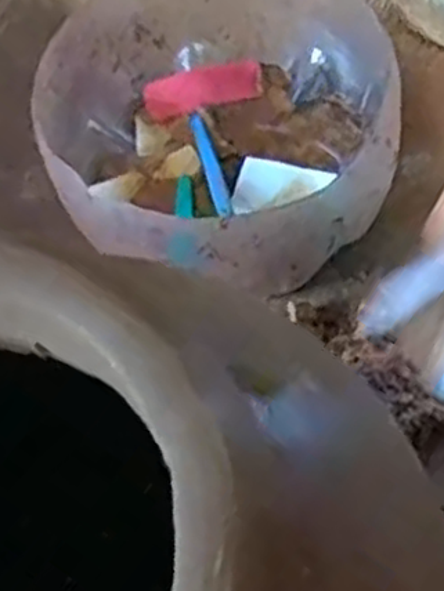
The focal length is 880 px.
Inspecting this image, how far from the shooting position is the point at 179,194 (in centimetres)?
67.5

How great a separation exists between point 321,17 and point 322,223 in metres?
0.211

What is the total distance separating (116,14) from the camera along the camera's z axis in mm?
677

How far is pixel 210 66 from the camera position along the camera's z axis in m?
0.722

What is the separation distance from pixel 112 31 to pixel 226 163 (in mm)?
131

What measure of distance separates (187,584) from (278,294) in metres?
0.462

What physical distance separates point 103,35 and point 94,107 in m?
0.053

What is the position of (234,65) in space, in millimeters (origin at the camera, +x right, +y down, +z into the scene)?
(12, -185, 719)

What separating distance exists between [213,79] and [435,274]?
0.610 metres

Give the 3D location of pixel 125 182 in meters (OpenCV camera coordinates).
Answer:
(-0.071, -0.085, 0.676)

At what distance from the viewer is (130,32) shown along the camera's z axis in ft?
2.273

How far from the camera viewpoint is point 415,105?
71.2cm

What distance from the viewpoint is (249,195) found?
0.666 m

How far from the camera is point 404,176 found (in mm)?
677

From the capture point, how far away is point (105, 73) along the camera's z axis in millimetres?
697

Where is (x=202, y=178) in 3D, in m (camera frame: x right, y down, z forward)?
(-0.013, -0.088, 0.672)

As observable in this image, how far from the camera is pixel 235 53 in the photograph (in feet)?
2.407
